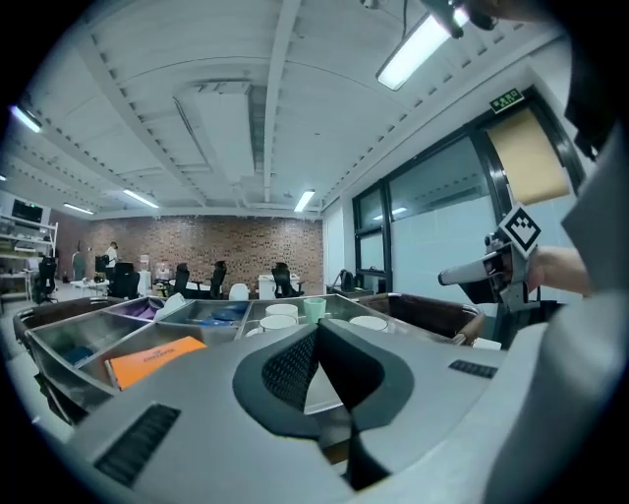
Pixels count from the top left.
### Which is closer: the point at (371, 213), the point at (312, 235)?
It looks like the point at (371, 213) is nearer.

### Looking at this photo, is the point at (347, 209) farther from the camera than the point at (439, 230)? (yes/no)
yes

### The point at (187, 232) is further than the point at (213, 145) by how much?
By about 1.95 metres.

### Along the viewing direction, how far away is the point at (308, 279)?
It's about 4.41 metres away.

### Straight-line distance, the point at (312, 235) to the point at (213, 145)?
About 3.46 metres.

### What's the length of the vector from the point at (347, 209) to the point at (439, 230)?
roughly 2.19 metres

